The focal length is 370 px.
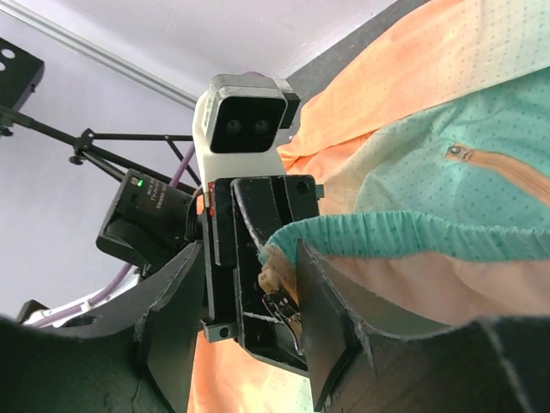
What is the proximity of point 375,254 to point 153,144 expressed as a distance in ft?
2.951

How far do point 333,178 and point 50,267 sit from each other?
2.699ft

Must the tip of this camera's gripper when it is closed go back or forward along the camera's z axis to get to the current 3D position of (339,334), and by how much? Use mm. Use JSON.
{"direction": "back", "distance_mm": 83}

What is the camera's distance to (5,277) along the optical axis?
844mm

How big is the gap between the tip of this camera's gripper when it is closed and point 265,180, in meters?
0.068

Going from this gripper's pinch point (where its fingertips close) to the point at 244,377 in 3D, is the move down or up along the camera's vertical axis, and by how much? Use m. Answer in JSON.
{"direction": "down", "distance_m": 0.172}

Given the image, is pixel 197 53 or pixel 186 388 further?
pixel 197 53

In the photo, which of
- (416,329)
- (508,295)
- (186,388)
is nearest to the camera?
(416,329)

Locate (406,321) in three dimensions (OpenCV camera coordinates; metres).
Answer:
(0.026, 0.023, 0.075)

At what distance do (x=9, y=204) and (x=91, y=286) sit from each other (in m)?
0.279

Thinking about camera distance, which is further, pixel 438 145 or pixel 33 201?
pixel 33 201

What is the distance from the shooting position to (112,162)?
2.394ft

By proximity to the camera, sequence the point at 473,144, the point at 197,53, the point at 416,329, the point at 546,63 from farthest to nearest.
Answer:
1. the point at 197,53
2. the point at 473,144
3. the point at 546,63
4. the point at 416,329

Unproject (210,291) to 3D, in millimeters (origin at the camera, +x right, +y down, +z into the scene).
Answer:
(-38, 50, 217)

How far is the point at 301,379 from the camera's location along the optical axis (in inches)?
12.85

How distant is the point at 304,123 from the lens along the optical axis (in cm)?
44.5

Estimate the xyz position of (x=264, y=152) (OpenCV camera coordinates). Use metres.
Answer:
(-0.007, -0.034, 0.238)

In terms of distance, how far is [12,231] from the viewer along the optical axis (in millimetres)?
849

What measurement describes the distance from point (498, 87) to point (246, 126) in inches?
6.88

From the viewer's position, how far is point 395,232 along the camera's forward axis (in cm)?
19.1

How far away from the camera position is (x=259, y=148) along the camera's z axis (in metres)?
0.234

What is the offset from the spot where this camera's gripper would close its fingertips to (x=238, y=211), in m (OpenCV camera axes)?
(-0.010, -0.015, 0.057)

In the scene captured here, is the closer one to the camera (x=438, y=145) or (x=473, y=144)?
(x=473, y=144)

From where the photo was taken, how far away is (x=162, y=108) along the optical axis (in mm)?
1004

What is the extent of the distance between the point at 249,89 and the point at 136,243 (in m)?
0.135

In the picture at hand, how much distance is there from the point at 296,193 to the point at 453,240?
0.086 metres

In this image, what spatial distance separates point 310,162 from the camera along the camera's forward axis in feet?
1.434
